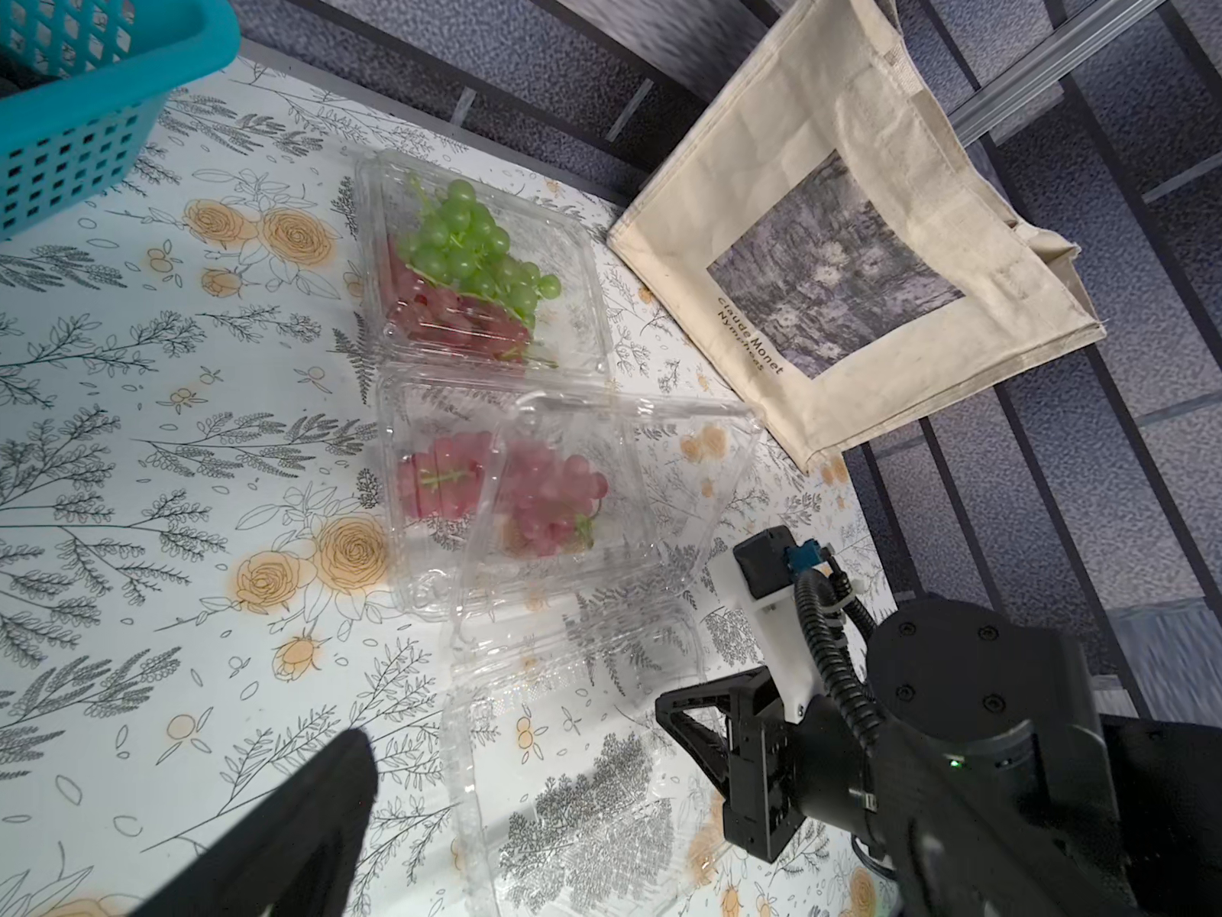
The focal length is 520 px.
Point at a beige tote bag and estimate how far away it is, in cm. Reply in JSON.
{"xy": [847, 269], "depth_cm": 44.9}
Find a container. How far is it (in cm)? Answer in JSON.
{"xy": [78, 40], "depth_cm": 24.6}
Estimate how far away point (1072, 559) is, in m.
0.591
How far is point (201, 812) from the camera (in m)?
0.219
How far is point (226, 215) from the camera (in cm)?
30.7
